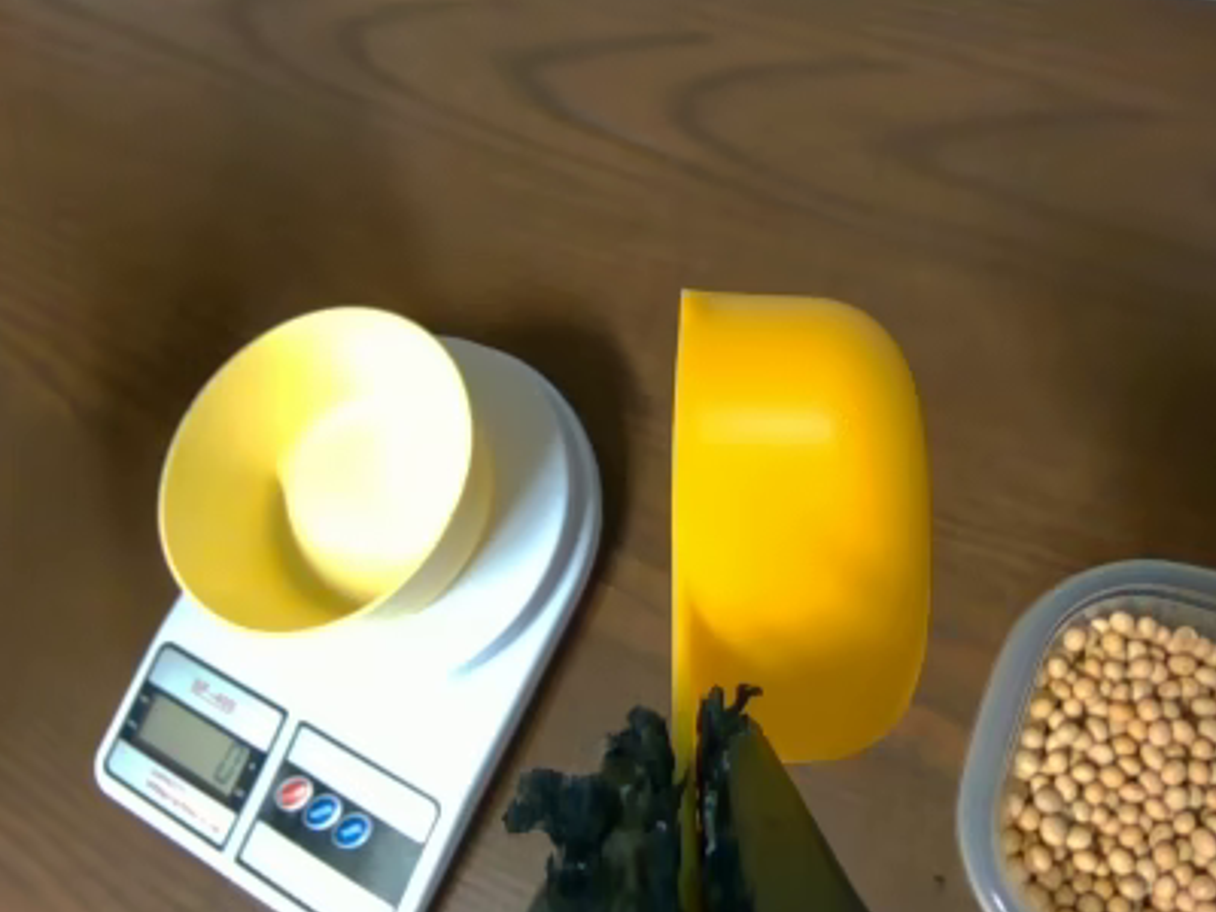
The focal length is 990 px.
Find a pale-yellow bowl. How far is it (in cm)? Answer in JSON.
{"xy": [323, 484], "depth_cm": 38.0}
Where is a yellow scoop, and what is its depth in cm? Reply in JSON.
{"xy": [837, 624], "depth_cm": 11.2}
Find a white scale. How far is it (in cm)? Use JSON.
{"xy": [296, 749], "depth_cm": 36.5}
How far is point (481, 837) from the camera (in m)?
0.36
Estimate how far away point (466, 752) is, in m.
0.35
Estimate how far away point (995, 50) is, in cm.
43.8
